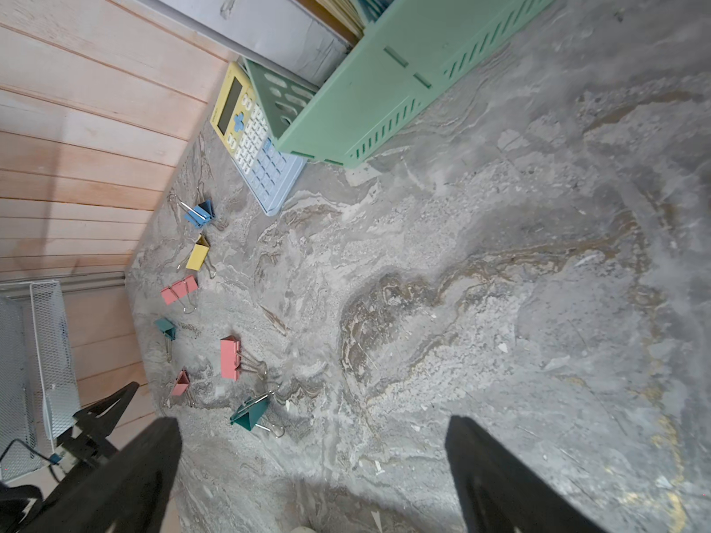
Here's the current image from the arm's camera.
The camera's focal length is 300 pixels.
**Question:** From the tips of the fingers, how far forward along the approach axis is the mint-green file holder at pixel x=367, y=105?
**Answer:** Around 15.0 cm forward.

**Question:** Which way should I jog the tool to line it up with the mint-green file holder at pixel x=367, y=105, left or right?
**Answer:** I'd say right.

